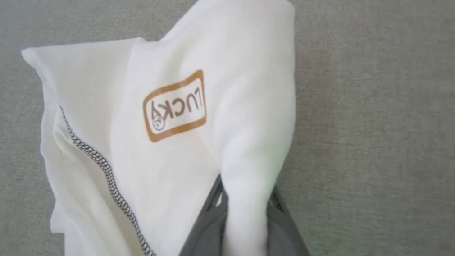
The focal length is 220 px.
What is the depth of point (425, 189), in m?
0.12
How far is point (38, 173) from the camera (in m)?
0.16
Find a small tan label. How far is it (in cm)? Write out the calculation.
Position in the image: (174, 104)
Endpoints: (168, 85), (185, 131)
Span in pixels = √((185 − 168)² + (131 − 85)²) = 49 px
Physical span ≈ 2.2 cm
Distance from the camera = focal length × physical span / span in pixels = 220 × 2.2 / 49 = 9.9 cm
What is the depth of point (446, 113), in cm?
13.1
